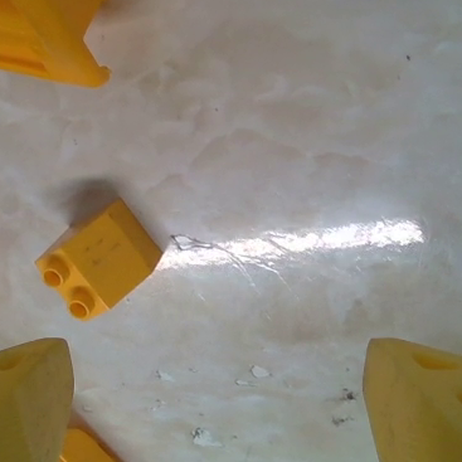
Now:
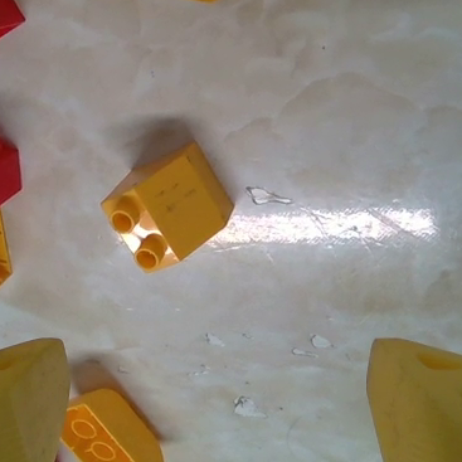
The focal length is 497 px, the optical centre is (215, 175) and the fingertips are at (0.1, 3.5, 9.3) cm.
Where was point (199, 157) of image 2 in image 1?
[123, 213]
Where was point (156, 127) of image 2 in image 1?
[85, 187]
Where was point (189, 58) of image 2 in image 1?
[104, 126]
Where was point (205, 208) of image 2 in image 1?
[130, 259]
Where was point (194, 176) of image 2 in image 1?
[117, 231]
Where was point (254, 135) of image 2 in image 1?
[170, 189]
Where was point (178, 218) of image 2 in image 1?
[105, 270]
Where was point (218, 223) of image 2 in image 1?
[144, 271]
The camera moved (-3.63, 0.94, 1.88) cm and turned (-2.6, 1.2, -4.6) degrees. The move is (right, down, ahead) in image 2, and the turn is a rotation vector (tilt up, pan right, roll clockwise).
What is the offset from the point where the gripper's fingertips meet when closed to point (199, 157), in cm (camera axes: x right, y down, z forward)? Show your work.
In image 1: (123, 213)
Lens distortion: small
With the camera's turn undone = (123, 213) rotated by (2.6, -1.2, 4.6) degrees = (111, 183)
Shift in x = 111 - 199 = -88 px
Pixels from centre = 111 - 215 = -104 px
Depth = (focal length * move right - pixels from centre * move ahead) / shift = (497 * (-3.63) - (-104) * 1.88) / (-88) = (-1804.11 - (-195.52)) / (-88) = -1608.59 / (-88) = 18.3 cm
Right of the camera = (x - centre x) * depth / focal length = (199 - 215) * 18.3 / 497 = -0.6 cm
Down from the camera = (y - centre y) * depth / focal length = (157 - 175) * 18.3 / 497 = -0.7 cm
Offset = (right, down, depth) - fingertips = (-0.6, -0.7, 18.3) - (0.1, 3.5, 9.3) = (-0.7, -4.2, 9.0) cm
Would the fingertips close on that exact spot? no
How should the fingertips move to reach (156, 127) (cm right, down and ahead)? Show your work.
In image 1: (85, 187)
Lens distortion: small
With the camera's turn undone = (85, 187) rotated by (2.6, -1.2, 4.6) degrees = (74, 154)
Shift in x = 74 - 156 = -82 px
Pixels from centre = 74 - 215 = -141 px
Depth = (focal length * move right - pixels from centre * move ahead) / shift = (497 * (-3.63) - (-141) * 1.88) / (-82) = (-1804.11 - (-265.08)) / (-82) = -1539.03 / (-82) = 18.8 cm
Right of the camera = (x - centre x) * depth / focal length = (156 - 215) * 18.8 / 497 = -2.2 cm
Down from the camera = (y - centre y) * depth / focal length = (127 - 175) * 18.8 / 497 = -1.8 cm
Offset = (right, down, depth) - fingertips = (-2.2, -1.8, 18.8) - (0.1, 3.5, 9.3) = (-2.3, -5.3, 9.5) cm
Would the fingertips close on that exact spot? no
